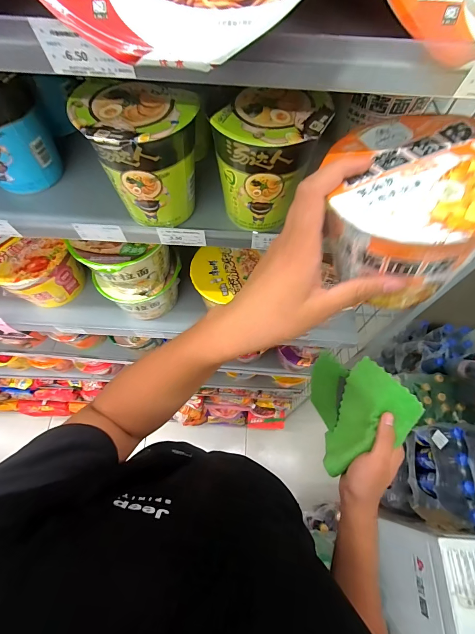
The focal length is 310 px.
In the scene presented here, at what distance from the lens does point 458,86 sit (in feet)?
0.609

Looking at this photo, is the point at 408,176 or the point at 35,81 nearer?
the point at 408,176

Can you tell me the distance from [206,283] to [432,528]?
955 mm

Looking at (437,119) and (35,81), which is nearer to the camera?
(437,119)

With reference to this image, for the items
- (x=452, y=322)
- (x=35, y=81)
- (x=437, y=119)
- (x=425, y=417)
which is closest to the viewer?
(x=437, y=119)

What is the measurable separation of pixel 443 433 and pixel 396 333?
726mm

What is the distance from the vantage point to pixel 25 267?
49.3 cm

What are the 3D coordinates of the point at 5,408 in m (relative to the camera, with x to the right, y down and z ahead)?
(-1.045, 0.412, 1.379)

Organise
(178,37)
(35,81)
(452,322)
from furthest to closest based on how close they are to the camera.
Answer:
1. (452,322)
2. (35,81)
3. (178,37)

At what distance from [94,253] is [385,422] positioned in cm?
43.8

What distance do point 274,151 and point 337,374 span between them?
33.9 centimetres

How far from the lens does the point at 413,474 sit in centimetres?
101.5

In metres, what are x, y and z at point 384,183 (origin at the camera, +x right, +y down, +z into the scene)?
(0.101, -0.092, 0.211)

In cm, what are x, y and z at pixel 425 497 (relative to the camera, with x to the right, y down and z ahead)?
(58.4, 56.0, 95.1)

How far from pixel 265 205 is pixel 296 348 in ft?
1.391

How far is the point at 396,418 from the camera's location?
388 millimetres

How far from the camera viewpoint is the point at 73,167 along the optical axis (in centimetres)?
39.8

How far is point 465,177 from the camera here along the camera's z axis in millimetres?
200

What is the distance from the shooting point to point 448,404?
1181mm

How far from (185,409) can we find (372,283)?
4.291 ft

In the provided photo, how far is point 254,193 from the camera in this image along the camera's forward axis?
0.292m

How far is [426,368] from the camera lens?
1353 millimetres

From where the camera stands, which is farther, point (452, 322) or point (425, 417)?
point (452, 322)
